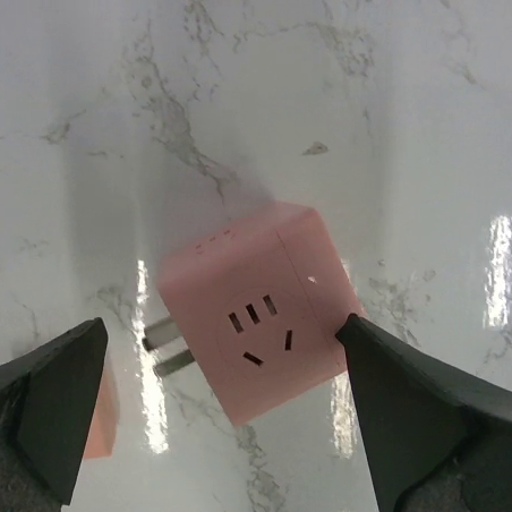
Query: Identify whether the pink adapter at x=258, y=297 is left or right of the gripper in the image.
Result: Right!
